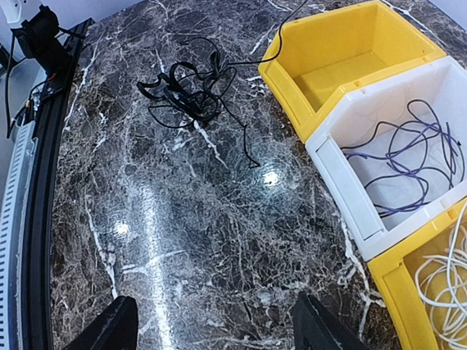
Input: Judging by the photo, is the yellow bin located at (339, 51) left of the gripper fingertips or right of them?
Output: Right.
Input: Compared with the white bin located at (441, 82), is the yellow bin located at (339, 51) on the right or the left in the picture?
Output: Left.
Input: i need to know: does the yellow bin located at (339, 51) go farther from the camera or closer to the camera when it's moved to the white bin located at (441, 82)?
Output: Closer.
